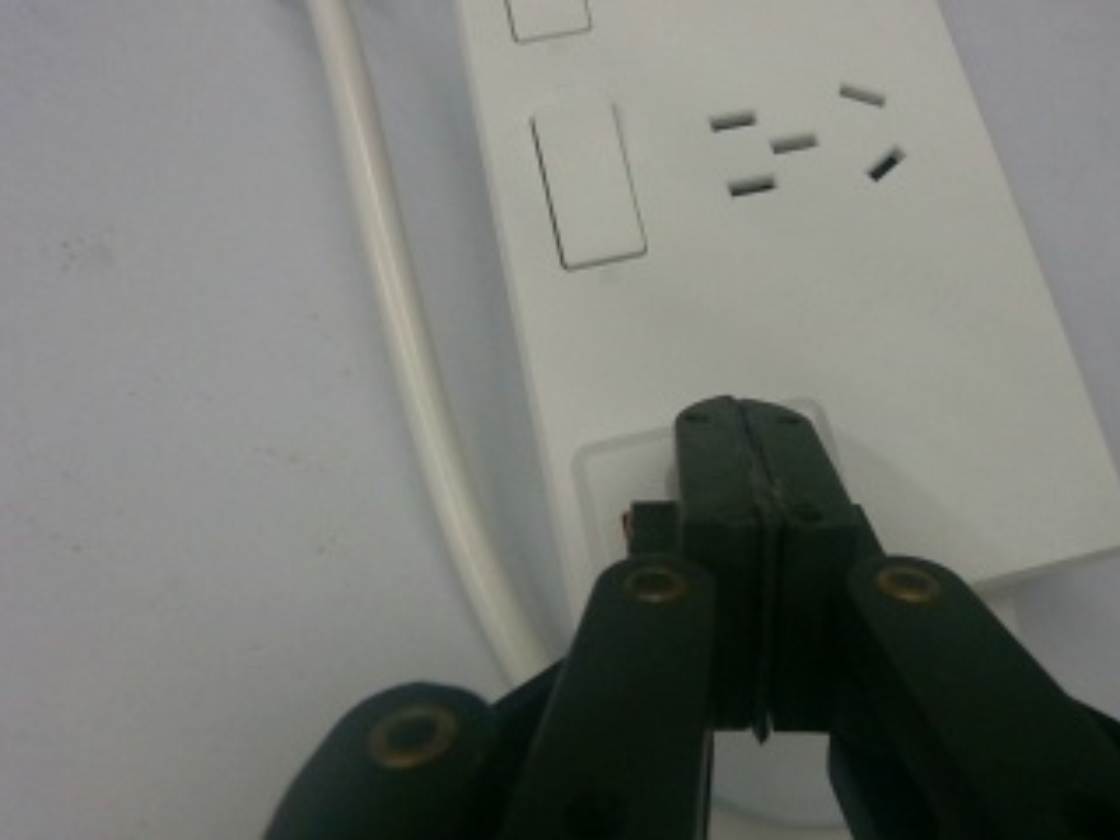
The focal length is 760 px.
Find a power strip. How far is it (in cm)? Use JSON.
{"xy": [803, 264], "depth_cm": 12.1}
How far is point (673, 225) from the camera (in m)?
0.12
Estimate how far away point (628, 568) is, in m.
0.07
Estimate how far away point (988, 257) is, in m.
0.12
